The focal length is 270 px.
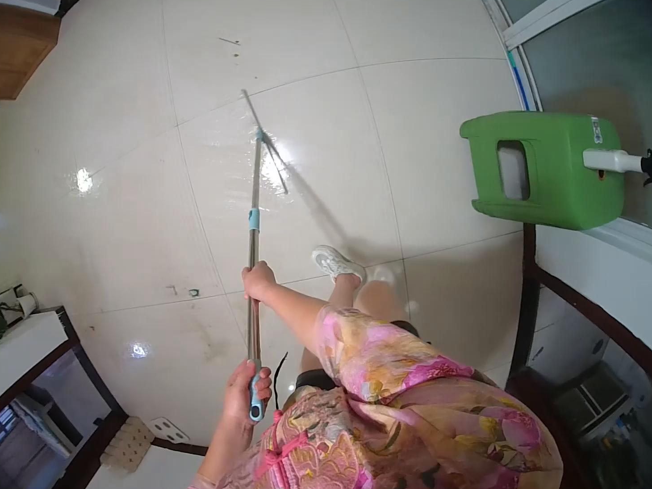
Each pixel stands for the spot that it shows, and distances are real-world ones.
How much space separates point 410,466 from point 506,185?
123.2 centimetres

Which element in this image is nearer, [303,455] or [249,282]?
[303,455]

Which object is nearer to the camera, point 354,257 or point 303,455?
point 303,455

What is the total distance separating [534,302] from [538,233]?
0.45 m

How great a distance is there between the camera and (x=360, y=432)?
179 millimetres

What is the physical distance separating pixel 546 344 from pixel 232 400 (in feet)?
6.12

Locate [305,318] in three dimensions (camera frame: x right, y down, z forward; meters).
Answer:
(-0.028, 0.105, 0.378)

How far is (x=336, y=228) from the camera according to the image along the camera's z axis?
1.09 meters

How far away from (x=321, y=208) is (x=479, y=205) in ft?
2.11

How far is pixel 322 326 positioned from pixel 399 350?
11.7 cm

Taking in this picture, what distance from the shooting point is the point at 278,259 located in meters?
1.05

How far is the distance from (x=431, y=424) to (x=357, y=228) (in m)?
0.97

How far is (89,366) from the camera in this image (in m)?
1.46

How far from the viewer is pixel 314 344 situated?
334 mm

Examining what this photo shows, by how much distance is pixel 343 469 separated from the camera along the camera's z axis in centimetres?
14.9

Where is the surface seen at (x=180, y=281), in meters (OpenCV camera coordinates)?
(-0.714, 0.180, 1.201)

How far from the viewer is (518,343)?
3.881ft

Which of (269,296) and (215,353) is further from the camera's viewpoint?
(215,353)

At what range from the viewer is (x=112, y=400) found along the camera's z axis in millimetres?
1542

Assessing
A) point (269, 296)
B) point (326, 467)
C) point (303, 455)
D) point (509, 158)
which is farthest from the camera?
point (509, 158)

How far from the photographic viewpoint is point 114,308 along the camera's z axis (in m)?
1.26

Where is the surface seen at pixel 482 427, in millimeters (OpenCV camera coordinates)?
(84, 94, 101)

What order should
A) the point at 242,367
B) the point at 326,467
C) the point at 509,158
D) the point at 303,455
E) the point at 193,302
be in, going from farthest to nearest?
the point at 193,302 > the point at 509,158 > the point at 242,367 > the point at 303,455 > the point at 326,467
